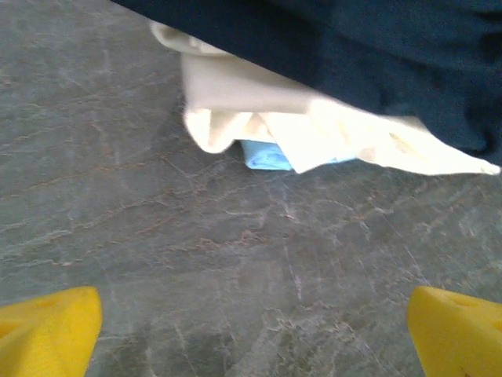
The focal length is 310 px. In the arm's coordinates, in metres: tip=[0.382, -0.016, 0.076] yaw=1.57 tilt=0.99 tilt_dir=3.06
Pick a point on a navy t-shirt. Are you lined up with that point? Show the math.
Navy t-shirt: at (376, 55)
Going straight down, the gripper lands at: (239, 324)
Gap right in the picture ~ 0.046 m
Gap up in the picture ~ 0.089 m
Picture right, in the arm's axes = (cos(yaw), sin(yaw)) = (cos(1.57), sin(1.57)) = (0.001, 1.000)
Picture up, in the arm's axes = (-sin(yaw), cos(yaw)) = (-1.000, 0.001)
Move = gap right * picture right + gap up * picture up = 0.046 * (0.001, 1.000) + 0.089 * (-1.000, 0.001) = (-0.089, 0.046) m
Target = tip + move = (0.382, -0.016) + (-0.089, 0.046) = (0.293, 0.030) m
Distance to move = sqrt((-0.089)**2 + 0.046**2) = 0.100 m
Lined up (within 0.02 m)? 0.100 >= 0.02, so no
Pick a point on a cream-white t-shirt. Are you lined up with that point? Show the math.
Cream-white t-shirt: at (259, 110)
Going straight down, the gripper lands at: (239, 324)
Gap right in the picture ~ 0.002 m
Gap up in the picture ~ 0.079 m
Picture right, in the arm's axes = (cos(yaw), sin(yaw)) = (cos(1.57), sin(1.57)) = (0.001, 1.000)
Picture up, in the arm's axes = (-sin(yaw), cos(yaw)) = (-1.000, 0.001)
Move = gap right * picture right + gap up * picture up = 0.002 * (0.001, 1.000) + 0.079 * (-1.000, 0.001) = (-0.079, 0.002) m
Target = tip + move = (0.382, -0.016) + (-0.079, 0.002) = (0.303, -0.014) m
Distance to move = sqrt((-0.079)**2 + 0.002**2) = 0.079 m
Lined up (within 0.02 m)? 0.079 >= 0.02, so no
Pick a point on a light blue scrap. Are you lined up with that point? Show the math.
Light blue scrap: at (267, 155)
Going straight down, the gripper lands at: (239, 324)
Gap right in the picture ~ 0.011 m
Gap up in the picture ~ 0.082 m
Picture right, in the arm's axes = (cos(yaw), sin(yaw)) = (cos(1.57), sin(1.57)) = (0.001, 1.000)
Picture up, in the arm's axes = (-sin(yaw), cos(yaw)) = (-1.000, 0.001)
Move = gap right * picture right + gap up * picture up = 0.011 * (0.001, 1.000) + 0.082 * (-1.000, 0.001) = (-0.082, 0.011) m
Target = tip + move = (0.382, -0.016) + (-0.082, 0.011) = (0.300, -0.005) m
Distance to move = sqrt((-0.082)**2 + 0.011**2) = 0.083 m
Lined up (within 0.02 m)? 0.083 >= 0.02, so no
